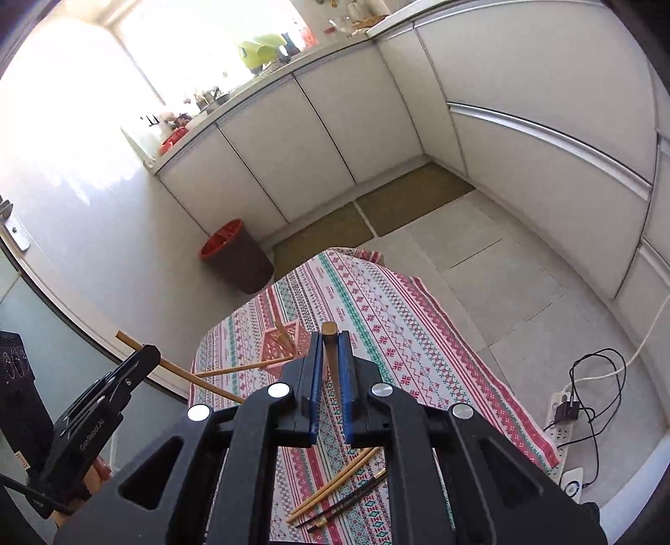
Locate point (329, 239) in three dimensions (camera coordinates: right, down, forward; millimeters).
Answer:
(-5, -173, 1208)

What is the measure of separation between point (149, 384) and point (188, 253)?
0.705m

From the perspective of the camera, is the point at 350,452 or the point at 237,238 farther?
the point at 237,238

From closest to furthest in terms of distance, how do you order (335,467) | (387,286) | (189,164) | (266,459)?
(266,459), (335,467), (387,286), (189,164)

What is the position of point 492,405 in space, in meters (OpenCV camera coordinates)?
(0.221, 0.175, 0.268)

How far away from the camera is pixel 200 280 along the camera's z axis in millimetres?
1067

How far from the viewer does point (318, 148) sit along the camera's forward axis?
1.105 m

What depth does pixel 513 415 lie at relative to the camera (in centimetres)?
24.7

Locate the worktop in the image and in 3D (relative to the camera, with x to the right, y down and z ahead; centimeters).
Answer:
[377,319], at (8.6, 7.9, 46.8)

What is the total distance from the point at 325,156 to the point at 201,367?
1.027 metres

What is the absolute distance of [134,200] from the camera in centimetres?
80.7

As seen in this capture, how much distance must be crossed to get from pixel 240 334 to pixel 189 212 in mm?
889

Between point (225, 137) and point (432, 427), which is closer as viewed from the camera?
point (432, 427)

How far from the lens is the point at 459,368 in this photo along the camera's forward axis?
0.330 meters

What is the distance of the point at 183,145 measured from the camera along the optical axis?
94.1 cm

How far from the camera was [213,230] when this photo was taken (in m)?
1.270

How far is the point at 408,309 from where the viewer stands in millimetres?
448

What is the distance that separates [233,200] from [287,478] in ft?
3.920
